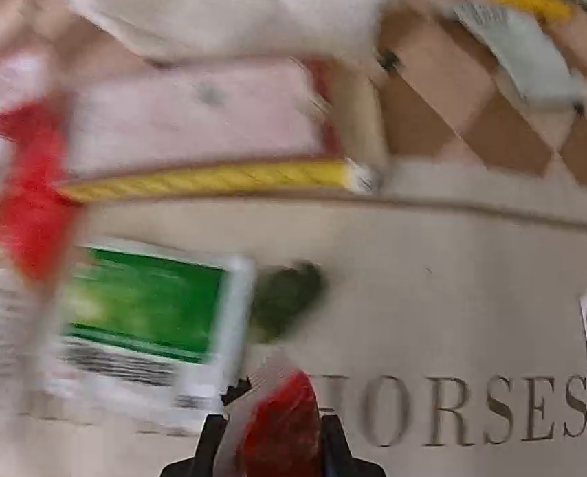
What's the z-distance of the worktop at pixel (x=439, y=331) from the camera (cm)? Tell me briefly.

Maybe 16.8 centimetres.

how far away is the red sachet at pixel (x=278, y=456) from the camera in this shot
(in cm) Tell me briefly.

Roughly 9.7 centimetres.

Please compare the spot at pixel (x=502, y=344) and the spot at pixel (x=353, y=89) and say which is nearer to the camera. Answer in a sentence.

It looks like the spot at pixel (x=502, y=344) is nearer.

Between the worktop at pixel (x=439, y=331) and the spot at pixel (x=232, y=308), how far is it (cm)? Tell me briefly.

~8.8 centimetres

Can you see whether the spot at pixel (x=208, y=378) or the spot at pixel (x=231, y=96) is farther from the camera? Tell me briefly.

Looks like the spot at pixel (x=231, y=96).

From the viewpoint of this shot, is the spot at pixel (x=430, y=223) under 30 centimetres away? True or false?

true

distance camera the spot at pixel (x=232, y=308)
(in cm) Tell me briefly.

Close to 17.0 centimetres.

